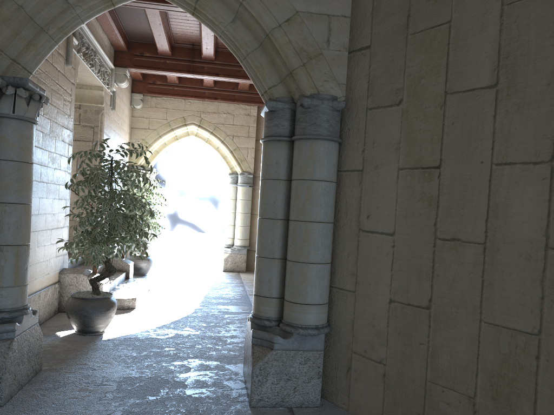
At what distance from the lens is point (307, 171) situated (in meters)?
2.67

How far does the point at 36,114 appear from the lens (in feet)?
8.88

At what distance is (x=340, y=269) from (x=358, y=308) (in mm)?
259

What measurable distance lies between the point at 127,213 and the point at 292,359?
233 cm

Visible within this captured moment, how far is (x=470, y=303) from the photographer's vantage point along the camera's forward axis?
2113mm

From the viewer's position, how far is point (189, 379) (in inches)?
120

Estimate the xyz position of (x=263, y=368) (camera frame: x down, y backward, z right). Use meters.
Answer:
(0.77, -2.67, -0.07)

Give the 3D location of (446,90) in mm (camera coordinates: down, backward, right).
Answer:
(-654, -2247, 793)

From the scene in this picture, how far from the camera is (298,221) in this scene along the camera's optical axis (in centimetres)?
269

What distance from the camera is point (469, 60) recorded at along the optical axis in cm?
215

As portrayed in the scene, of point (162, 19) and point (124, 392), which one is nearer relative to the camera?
point (124, 392)

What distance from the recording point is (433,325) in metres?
2.26

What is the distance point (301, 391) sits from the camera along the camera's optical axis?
270 centimetres

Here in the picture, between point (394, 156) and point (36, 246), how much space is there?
9.98 ft

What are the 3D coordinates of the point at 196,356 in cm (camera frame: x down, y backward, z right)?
(93, -352, -59)

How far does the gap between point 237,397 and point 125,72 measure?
5.18m

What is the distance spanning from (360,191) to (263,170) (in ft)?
1.96

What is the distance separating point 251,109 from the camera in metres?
8.39

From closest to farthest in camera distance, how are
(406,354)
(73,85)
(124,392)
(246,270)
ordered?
(406,354), (124,392), (73,85), (246,270)

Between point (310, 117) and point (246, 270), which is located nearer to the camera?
point (310, 117)

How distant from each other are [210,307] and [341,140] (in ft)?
10.3

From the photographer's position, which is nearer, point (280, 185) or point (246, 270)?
point (280, 185)

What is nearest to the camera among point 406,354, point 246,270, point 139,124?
point 406,354
